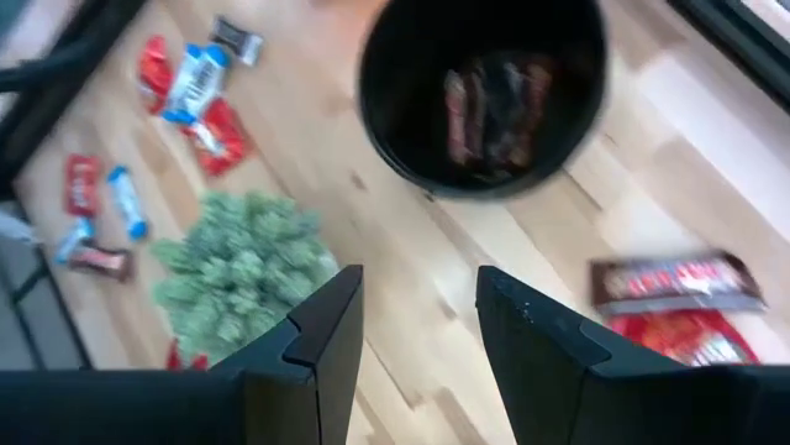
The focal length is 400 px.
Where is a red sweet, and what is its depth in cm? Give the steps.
Position in the image: (80, 197)
Edge pixels: (80, 215), (82, 156)
Span in the image = sqrt((82 - 80)^2 + (215 - 156)^2) = 59 px
Actual span: about 7.9 cm
Depth = focal length * actual span / span in the image = 400 * 7.9 / 59 = 53.6 cm
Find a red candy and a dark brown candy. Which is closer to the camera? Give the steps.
Red candy: at (215, 134), depth: about 43.5 cm
Dark brown candy: at (704, 282), depth: about 26.2 cm
Comparison: 26.2 < 43.5
Closer: dark brown candy
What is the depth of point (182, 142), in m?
0.473
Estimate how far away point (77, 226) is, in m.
0.527
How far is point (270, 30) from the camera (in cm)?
42.8
